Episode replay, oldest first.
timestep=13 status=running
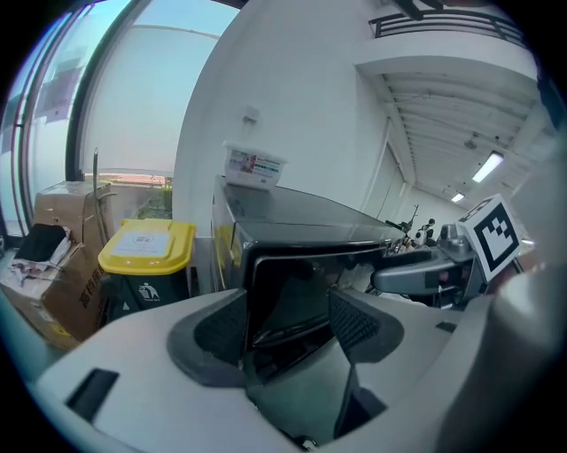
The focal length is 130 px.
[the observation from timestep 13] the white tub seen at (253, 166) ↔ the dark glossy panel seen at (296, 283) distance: 0.28 meters
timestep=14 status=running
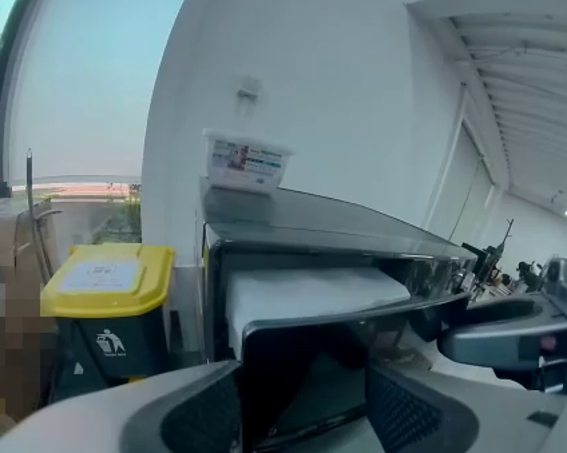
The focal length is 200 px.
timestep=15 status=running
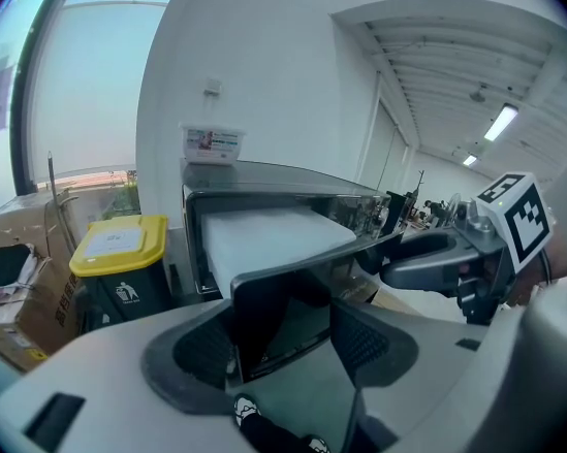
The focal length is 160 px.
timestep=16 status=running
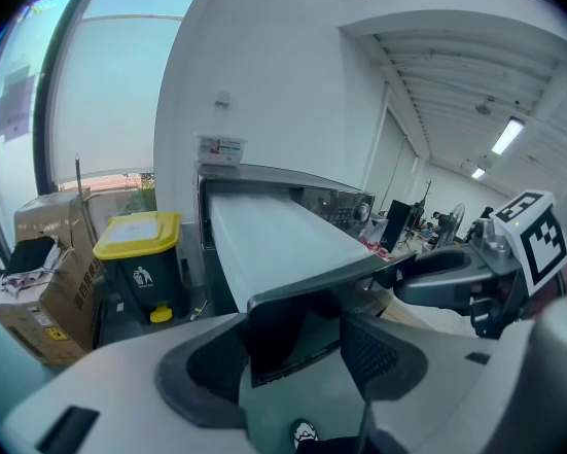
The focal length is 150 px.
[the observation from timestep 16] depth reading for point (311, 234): 0.15 meters
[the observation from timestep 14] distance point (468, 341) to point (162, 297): 0.63 meters
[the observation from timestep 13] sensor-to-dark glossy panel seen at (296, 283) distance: 0.10 meters
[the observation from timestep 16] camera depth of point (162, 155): 0.71 meters
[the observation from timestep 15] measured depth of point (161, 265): 0.49 meters
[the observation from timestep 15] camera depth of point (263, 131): 0.93 meters
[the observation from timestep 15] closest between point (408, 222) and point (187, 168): Point (187, 168)
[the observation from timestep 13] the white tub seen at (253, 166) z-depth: 0.29 meters
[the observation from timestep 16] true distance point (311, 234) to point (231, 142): 0.44 meters
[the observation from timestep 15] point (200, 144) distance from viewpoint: 0.31 meters
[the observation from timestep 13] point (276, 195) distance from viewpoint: 0.22 meters
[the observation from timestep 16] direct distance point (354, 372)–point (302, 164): 1.43 meters
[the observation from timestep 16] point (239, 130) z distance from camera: 0.92 meters
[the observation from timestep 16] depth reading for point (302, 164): 1.33 meters
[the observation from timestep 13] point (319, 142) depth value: 1.02 meters
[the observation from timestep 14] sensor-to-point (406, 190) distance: 1.52 meters
